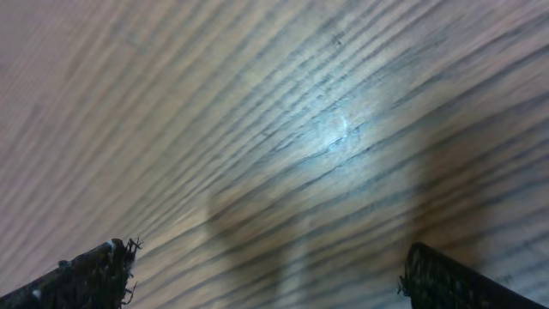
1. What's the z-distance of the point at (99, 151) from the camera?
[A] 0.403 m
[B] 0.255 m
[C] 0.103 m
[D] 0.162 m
D
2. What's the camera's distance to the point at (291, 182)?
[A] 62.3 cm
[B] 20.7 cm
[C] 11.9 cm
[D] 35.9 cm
C
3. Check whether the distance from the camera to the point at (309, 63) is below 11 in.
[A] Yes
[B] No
A
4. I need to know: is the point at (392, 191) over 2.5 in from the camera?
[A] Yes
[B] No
A
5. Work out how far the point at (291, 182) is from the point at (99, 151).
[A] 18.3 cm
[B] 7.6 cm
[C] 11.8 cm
C
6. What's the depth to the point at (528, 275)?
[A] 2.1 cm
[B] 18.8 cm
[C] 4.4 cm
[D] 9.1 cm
D
